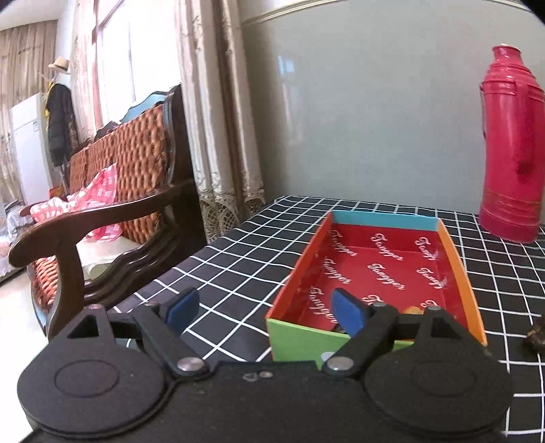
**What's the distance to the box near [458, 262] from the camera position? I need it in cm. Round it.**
20 cm

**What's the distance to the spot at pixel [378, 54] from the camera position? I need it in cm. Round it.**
43 cm

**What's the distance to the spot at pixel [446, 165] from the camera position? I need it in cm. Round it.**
44 cm

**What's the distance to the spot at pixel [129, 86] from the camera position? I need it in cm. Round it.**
110 cm

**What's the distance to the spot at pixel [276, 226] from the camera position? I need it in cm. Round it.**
49 cm

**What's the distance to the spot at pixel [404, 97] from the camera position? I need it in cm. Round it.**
44 cm

